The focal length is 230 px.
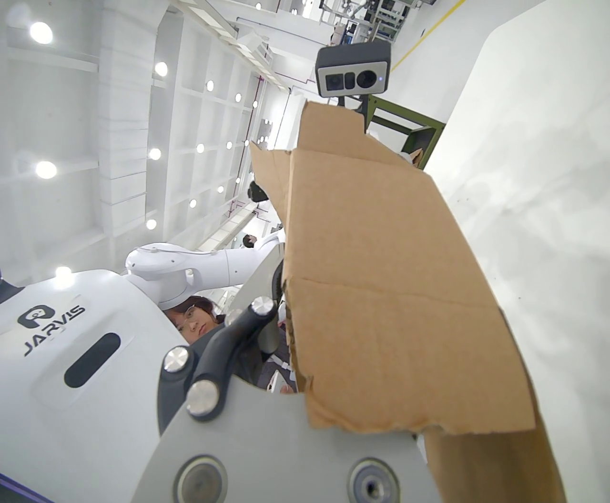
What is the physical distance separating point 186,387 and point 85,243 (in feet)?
16.055

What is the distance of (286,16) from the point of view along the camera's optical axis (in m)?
4.361

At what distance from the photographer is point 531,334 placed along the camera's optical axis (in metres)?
0.216

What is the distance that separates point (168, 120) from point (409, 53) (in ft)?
13.409

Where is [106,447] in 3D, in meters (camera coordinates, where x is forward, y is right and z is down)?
(0.216, -0.199, 0.217)

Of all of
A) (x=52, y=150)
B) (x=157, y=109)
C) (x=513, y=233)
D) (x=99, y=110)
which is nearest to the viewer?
(x=513, y=233)

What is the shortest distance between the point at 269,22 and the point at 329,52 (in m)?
6.002

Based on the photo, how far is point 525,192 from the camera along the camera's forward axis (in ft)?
0.884

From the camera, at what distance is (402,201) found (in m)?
0.089

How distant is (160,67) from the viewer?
3737 mm

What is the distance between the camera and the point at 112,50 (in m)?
2.854

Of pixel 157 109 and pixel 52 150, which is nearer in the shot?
pixel 52 150

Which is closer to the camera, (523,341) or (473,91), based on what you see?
(523,341)

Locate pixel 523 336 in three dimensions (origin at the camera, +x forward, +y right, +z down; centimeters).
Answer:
(22.4, 24.8, 10.3)

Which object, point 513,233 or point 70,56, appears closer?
point 513,233

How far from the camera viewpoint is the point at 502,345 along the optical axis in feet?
0.199

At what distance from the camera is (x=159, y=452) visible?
0.158 ft

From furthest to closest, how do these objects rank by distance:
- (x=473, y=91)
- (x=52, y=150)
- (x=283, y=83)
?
1. (x=283, y=83)
2. (x=52, y=150)
3. (x=473, y=91)

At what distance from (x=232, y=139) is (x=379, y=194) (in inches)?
272.51

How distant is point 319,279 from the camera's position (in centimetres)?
7.0

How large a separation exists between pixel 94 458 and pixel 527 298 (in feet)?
1.614

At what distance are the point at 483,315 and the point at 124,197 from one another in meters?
4.988

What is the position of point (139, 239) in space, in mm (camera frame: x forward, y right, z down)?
(4508, -3129, -44)
